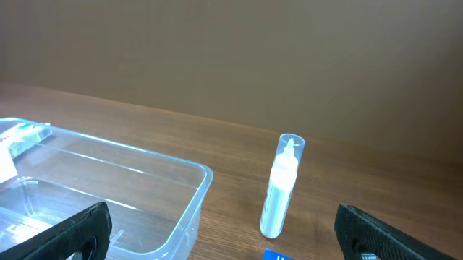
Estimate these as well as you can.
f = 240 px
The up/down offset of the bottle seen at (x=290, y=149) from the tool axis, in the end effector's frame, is 6.1 centimetres down.
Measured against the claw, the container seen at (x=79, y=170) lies left.
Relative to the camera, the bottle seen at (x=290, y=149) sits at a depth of 26.9 centimetres.
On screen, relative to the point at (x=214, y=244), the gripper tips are higher.
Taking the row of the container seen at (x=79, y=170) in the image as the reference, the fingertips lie below it.
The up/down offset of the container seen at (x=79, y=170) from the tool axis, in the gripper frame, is 15.3 centimetres down.
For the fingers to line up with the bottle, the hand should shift 6.9 centimetres to the right.
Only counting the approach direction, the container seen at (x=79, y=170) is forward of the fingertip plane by 25.3 centimetres.
